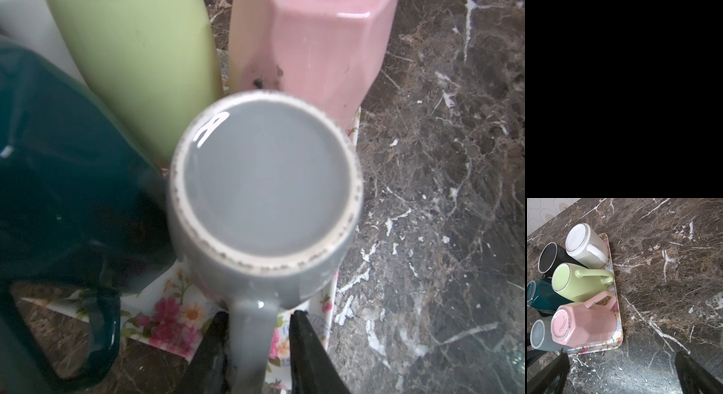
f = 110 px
| the floral tray at x=614, y=347 sideways correction | 0.020 meters to the left. |
| the floral tray at x=614, y=347 along-axis distance ahead of gripper | 0.100 meters. |
